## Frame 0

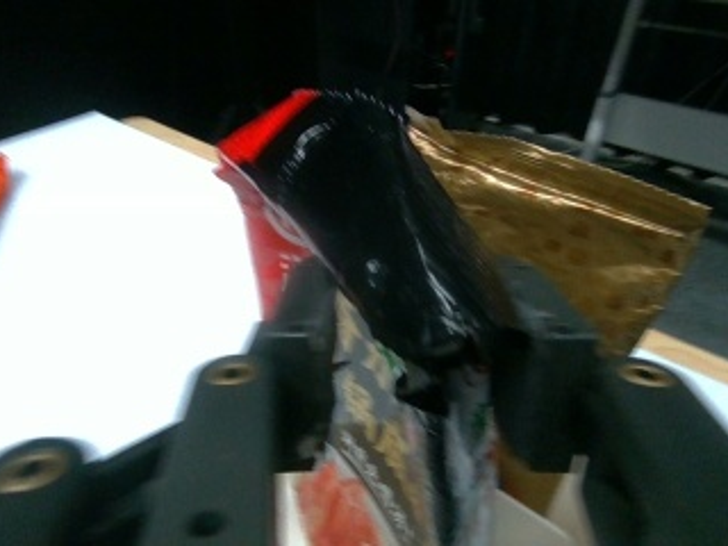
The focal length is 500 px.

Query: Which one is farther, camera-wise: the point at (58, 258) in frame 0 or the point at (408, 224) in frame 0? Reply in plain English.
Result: The point at (58, 258) in frame 0 is the farther one.
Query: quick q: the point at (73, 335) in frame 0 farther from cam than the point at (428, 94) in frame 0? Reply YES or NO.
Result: NO
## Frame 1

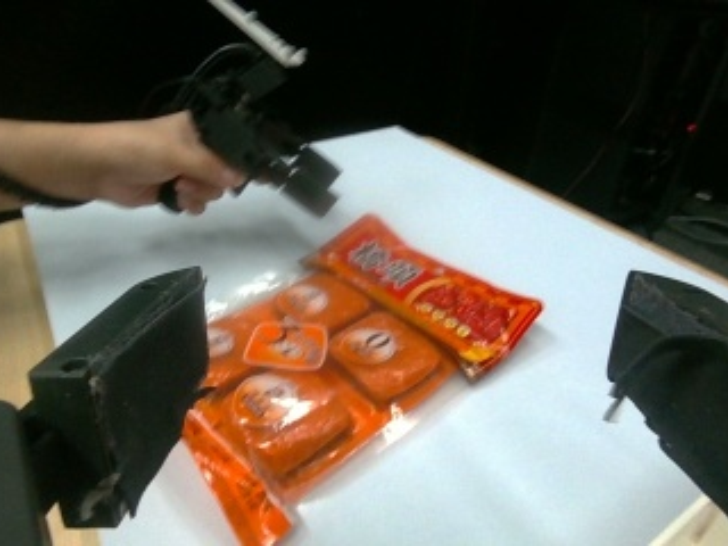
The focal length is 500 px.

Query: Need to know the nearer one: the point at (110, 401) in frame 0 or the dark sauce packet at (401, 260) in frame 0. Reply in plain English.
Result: I'd say the dark sauce packet at (401, 260) in frame 0.
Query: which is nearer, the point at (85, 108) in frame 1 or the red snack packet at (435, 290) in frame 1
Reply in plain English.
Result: It's the red snack packet at (435, 290) in frame 1.
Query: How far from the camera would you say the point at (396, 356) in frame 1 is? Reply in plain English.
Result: Maybe 321 millimetres.
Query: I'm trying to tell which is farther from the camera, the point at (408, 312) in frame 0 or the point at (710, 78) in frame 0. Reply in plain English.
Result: the point at (710, 78) in frame 0
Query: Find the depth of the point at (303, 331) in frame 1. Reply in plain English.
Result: It's roughly 335 millimetres from the lens.
